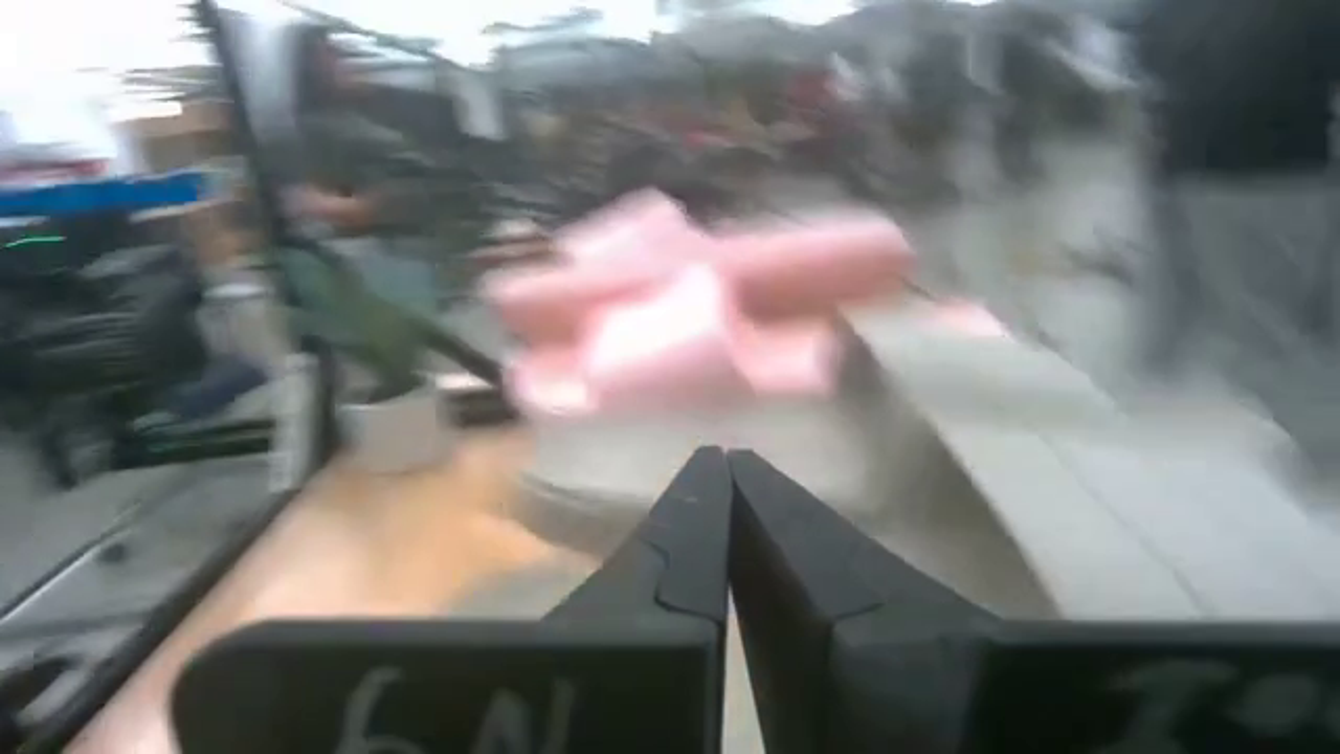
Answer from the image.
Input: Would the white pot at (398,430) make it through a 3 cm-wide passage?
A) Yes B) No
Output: B) No
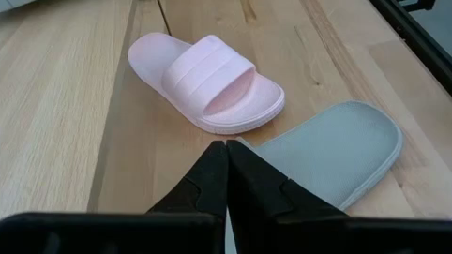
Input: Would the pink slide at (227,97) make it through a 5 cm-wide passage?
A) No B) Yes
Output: A) No
